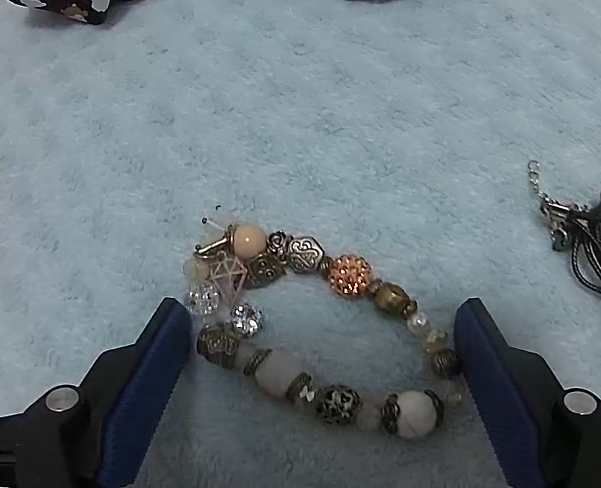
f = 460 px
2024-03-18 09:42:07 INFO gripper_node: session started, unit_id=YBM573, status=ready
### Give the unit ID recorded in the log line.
The unit ID is YBM573.

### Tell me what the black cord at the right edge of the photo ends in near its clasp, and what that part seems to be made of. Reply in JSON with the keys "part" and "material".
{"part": "small chain", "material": "metal"}

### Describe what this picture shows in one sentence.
A beaded bracelet with a mix of pale, clear, copper-coloured and dark metallic beads lies on a fluffy light-blue surface between two gripper fingers, with part of a black cord with a small chain at the right.

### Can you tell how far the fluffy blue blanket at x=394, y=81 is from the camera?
14.7 centimetres.

